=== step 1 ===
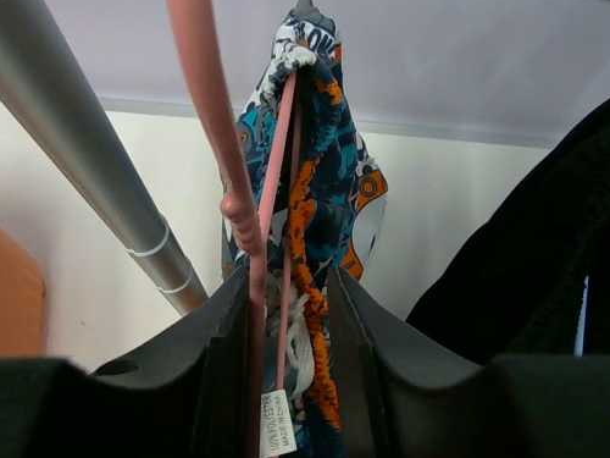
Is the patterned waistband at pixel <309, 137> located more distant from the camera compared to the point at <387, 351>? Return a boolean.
True

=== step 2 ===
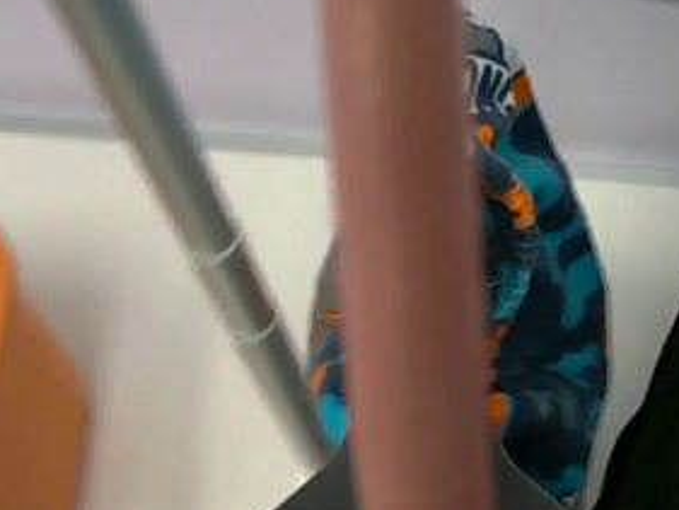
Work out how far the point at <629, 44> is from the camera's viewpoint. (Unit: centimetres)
About 62.8 centimeters.

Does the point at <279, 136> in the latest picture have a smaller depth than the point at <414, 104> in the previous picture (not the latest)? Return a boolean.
False

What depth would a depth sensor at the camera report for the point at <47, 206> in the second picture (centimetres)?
About 80.8 centimeters.

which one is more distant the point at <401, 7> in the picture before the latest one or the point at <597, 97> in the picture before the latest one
The point at <597, 97> in the picture before the latest one.

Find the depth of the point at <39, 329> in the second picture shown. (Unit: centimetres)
About 59.8 centimeters.

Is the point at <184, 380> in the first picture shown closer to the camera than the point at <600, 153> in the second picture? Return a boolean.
True

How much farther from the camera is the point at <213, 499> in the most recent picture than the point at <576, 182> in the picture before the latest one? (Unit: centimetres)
41.9 centimeters.

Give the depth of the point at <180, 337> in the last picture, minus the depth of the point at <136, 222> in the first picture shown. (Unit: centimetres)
52.8 centimeters.

